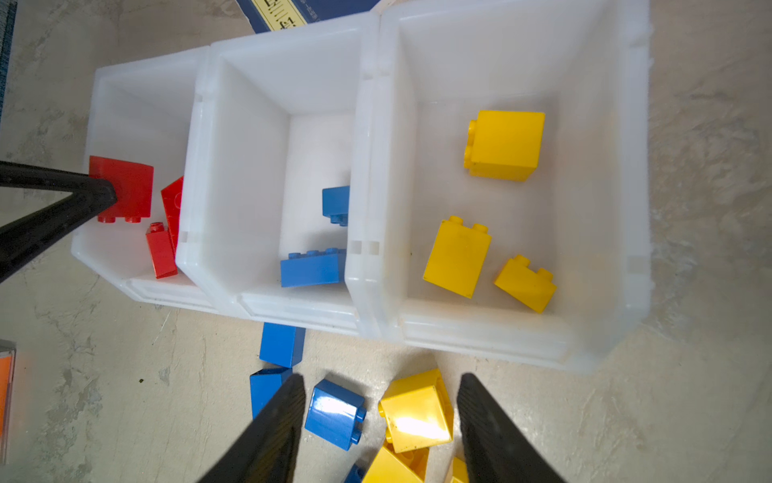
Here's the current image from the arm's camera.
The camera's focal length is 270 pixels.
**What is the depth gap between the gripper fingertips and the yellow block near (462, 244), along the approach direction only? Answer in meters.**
about 0.088 meters

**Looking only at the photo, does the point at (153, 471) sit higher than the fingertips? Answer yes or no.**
no

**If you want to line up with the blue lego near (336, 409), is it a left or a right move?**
left

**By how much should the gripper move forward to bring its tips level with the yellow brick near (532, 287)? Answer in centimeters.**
about 7.7 centimeters

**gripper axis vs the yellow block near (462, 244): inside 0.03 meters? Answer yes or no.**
no

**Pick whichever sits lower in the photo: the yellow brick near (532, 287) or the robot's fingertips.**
the robot's fingertips

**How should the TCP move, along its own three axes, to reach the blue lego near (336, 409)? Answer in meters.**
0.033 meters to the left; 0.116 meters down; 0.069 meters forward

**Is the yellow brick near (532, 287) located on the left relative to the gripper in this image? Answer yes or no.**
no

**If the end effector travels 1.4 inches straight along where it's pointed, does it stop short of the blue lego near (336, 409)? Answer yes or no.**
yes

